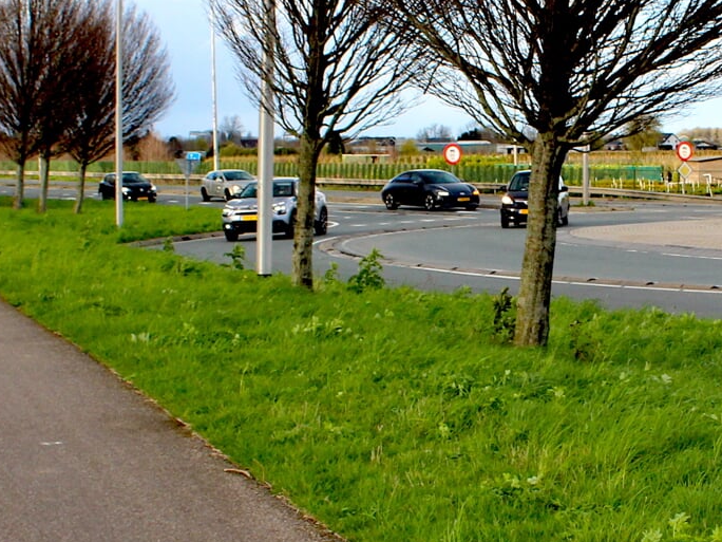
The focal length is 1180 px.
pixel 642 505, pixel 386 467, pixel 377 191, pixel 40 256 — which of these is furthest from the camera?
pixel 377 191

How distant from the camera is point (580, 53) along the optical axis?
27.0 ft

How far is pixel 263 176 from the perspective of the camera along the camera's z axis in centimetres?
1634

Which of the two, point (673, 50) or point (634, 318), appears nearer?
point (673, 50)

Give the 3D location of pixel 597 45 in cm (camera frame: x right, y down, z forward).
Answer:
(169, -160, 819)

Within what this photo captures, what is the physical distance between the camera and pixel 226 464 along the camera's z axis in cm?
661

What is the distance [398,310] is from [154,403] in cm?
389

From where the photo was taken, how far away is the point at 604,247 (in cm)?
2477

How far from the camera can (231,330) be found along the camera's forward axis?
415 inches

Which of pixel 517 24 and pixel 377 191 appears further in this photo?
pixel 377 191

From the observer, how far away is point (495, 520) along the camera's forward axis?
516 cm

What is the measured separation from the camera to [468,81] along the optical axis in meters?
9.67

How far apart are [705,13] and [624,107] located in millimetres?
1130

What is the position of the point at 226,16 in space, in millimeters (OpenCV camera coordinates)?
(-1684, -3231, 15048)

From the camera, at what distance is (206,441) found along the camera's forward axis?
23.5 ft

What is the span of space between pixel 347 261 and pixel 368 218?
1699 cm

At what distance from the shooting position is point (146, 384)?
29.1ft

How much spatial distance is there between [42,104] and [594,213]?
61.6 ft

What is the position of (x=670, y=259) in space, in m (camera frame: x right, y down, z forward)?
(5.78, -0.20, 21.56)

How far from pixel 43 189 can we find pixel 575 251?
21.0m

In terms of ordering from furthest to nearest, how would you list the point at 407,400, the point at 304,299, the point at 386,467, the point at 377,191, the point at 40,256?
the point at 377,191
the point at 40,256
the point at 304,299
the point at 407,400
the point at 386,467

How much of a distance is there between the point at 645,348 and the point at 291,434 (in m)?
3.97

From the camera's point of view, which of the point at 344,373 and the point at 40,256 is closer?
the point at 344,373
